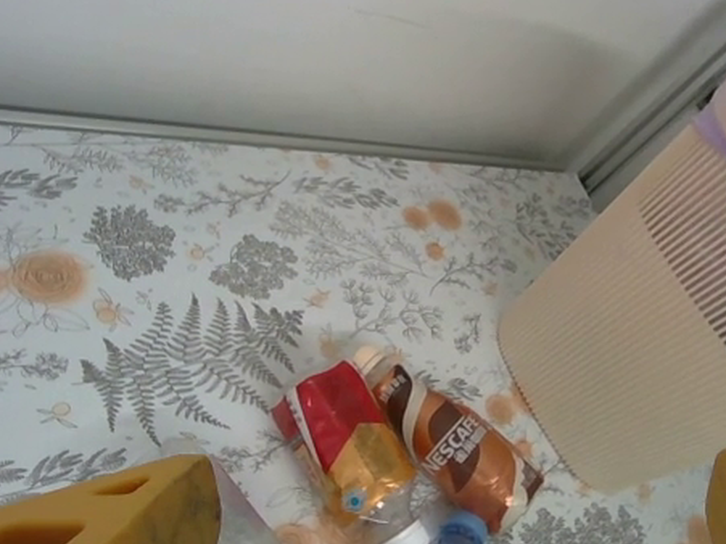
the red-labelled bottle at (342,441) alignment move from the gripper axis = Left: 7.1 cm / down: 20.4 cm.
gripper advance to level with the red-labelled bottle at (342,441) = 23.2 cm.
